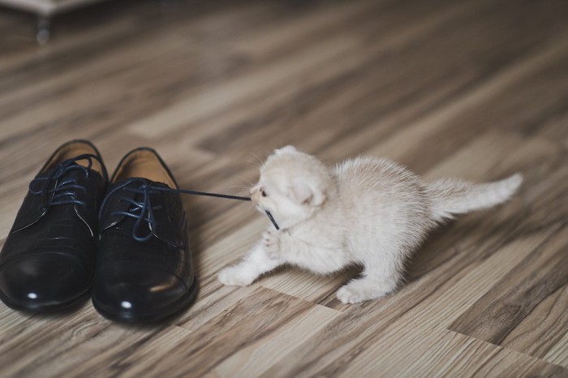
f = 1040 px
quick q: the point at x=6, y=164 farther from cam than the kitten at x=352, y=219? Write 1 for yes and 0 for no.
1
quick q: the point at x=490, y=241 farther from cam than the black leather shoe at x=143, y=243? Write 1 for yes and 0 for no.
1
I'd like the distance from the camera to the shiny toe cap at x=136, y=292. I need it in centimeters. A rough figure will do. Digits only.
112
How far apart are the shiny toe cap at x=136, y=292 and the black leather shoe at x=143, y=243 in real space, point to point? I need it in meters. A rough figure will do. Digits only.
0.07
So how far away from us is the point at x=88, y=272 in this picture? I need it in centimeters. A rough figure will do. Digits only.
117
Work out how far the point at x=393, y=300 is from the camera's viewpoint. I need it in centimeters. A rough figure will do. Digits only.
122
